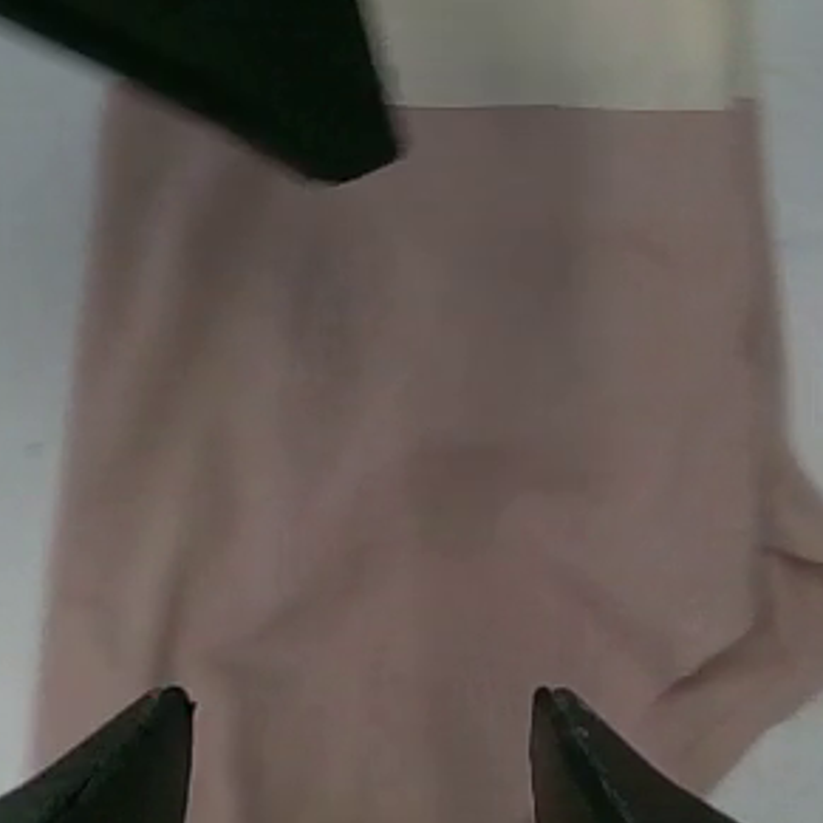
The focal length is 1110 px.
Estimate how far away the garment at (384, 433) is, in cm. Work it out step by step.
True span ~ 16.3 cm
Opposite edges: (66, 482), (782, 373)
Span in the image = sqrt((782 - 66)**2 + (482 - 373)**2) = 724 px
Depth = focal length * true span / span in the image = 1110 * 16.3 / 724 = 25.0 cm
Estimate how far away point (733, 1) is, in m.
0.227
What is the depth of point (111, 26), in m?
0.130
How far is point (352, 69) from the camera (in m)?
0.143
